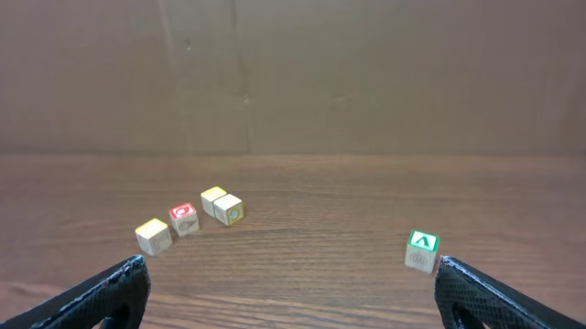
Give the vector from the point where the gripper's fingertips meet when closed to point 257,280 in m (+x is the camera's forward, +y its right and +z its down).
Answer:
(0.234, -0.036, 0.095)

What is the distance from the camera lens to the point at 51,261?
0.376 meters

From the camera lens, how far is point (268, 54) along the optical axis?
0.566 metres

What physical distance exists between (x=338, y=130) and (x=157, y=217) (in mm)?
370

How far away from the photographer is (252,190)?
1.662 ft

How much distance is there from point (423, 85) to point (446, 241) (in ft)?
1.020

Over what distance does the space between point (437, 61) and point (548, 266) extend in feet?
1.191

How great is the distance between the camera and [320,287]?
1.030 ft

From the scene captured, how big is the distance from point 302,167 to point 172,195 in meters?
0.238

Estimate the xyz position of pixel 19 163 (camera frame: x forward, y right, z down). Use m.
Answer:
(0.678, -0.624, 0.000)

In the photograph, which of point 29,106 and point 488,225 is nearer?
point 488,225

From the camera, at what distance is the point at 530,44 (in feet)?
1.644

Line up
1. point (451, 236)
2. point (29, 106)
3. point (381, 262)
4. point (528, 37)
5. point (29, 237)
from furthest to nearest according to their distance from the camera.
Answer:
point (29, 106)
point (528, 37)
point (29, 237)
point (451, 236)
point (381, 262)

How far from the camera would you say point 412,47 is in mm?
526

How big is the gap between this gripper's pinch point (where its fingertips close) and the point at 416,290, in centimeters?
26.3

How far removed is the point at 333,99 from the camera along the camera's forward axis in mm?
584

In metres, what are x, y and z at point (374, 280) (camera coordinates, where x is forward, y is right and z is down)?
(0.318, 0.091, 0.126)

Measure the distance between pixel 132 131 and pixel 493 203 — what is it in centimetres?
71.7

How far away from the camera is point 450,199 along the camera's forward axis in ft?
1.462

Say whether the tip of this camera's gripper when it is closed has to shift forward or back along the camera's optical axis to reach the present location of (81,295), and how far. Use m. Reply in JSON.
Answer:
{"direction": "back", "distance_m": 0.029}

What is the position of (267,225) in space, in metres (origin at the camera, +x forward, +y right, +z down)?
(0.416, -0.032, 0.087)

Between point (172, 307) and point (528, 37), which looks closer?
point (172, 307)

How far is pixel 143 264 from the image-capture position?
0.093 metres

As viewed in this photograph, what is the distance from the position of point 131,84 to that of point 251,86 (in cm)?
26.4

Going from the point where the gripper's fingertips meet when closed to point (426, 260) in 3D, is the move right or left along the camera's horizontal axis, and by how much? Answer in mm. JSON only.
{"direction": "right", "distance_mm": 146}

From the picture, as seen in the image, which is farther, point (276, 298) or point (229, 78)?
point (229, 78)

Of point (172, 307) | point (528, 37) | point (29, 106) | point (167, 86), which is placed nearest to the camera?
point (172, 307)
